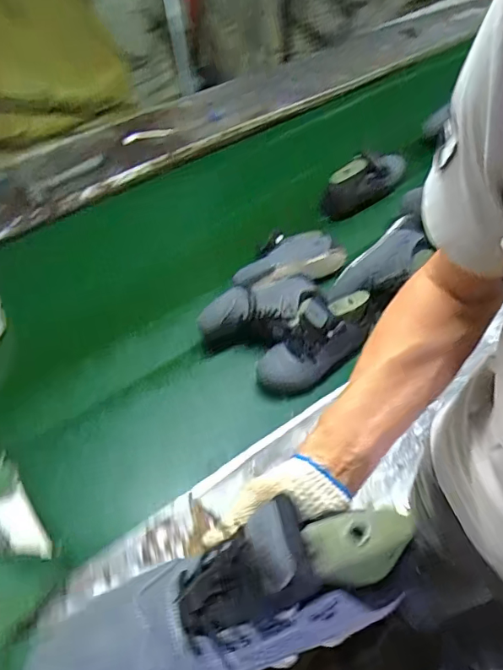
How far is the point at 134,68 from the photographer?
1.991 metres

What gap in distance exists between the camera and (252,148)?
139.6 cm

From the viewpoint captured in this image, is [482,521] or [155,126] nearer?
[482,521]

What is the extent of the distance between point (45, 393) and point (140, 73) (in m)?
1.622

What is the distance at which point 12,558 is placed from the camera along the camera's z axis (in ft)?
2.141

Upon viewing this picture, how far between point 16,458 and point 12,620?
289mm

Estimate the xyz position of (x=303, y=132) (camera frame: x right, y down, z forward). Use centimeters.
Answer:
(15.1, -58.9, 143.0)

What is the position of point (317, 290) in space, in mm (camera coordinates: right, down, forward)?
(136, -91, 1009)

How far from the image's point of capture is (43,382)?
0.950 m

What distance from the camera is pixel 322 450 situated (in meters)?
0.471

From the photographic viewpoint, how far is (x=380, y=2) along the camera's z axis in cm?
188.9

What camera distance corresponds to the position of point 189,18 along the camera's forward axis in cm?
192.8

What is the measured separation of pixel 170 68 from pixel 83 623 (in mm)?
2214

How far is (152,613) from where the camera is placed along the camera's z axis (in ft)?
1.169

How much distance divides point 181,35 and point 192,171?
996 millimetres

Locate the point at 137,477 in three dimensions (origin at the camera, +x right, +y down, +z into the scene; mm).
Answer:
(-208, 259, 895)

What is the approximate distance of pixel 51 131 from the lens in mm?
1747

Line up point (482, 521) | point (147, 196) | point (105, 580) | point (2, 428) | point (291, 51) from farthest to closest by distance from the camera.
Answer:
point (291, 51) → point (147, 196) → point (2, 428) → point (105, 580) → point (482, 521)

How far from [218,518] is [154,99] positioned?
6.220ft

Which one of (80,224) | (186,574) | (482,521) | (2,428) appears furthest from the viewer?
(80,224)

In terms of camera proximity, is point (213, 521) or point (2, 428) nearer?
point (213, 521)

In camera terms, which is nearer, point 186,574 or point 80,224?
point 186,574

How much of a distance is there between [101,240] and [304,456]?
946 mm
